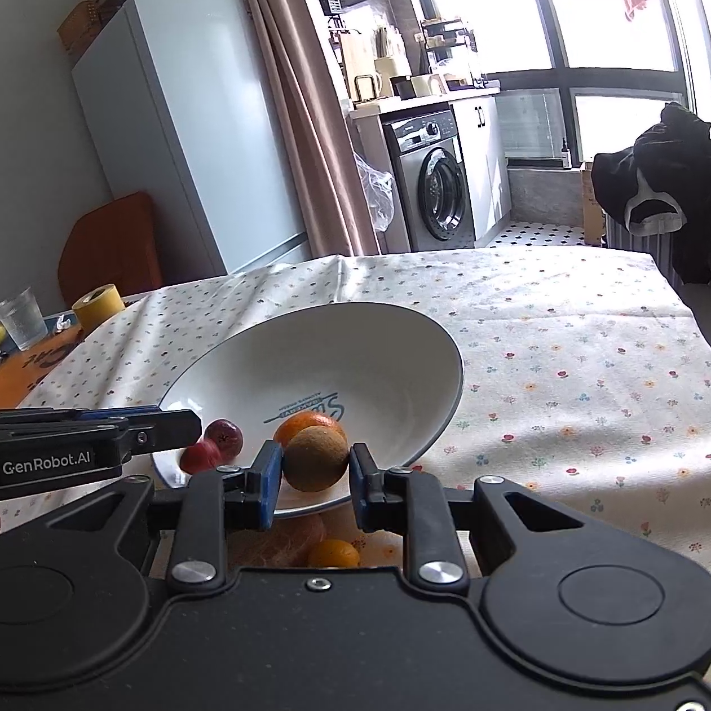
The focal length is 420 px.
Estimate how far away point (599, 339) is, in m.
0.271
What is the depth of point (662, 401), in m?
0.204
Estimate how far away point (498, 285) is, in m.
0.386
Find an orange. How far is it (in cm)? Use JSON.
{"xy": [329, 554], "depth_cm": 17.8}
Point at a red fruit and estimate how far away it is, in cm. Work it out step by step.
Pixel: (222, 432)
Opposite edges: (212, 422), (239, 453)
Size in the image = sqrt((239 - 212)^2 + (453 - 422)^2) = 41 px
Actual size: about 2.6 cm
Distance = focal length * actual size / size in the image = 420 * 2.6 / 41 = 26.6 cm
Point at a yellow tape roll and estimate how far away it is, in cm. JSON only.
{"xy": [101, 305], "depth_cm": 58.3}
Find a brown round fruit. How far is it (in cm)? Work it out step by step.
Pixel: (313, 462)
Opposite edges: (311, 491), (319, 425)
Size in the image = sqrt((319 - 311)^2 + (491 - 425)^2) = 66 px
Actual size: about 2.2 cm
Distance = focal length * actual size / size in the image = 420 * 2.2 / 66 = 14.0 cm
